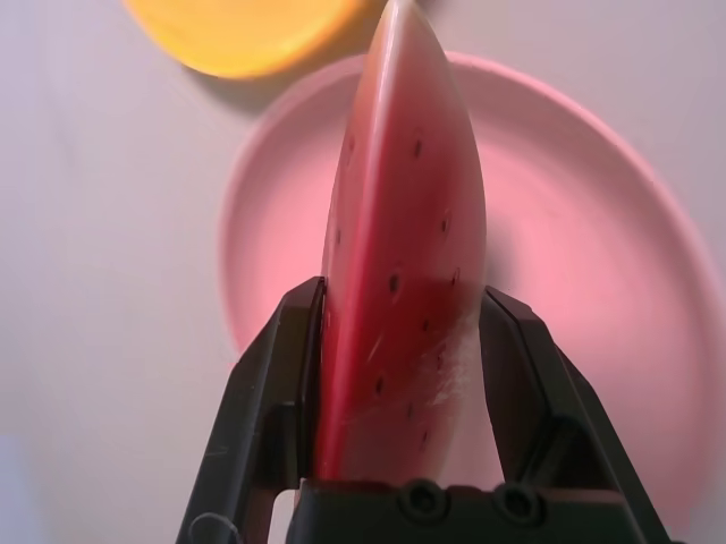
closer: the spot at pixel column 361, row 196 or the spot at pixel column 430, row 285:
The spot at pixel column 361, row 196.
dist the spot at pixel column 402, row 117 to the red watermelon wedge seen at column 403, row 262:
2.6 centimetres.
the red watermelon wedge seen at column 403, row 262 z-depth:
8.3 centimetres.
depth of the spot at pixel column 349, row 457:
8.2 centimetres.
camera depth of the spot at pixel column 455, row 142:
8.9 centimetres.
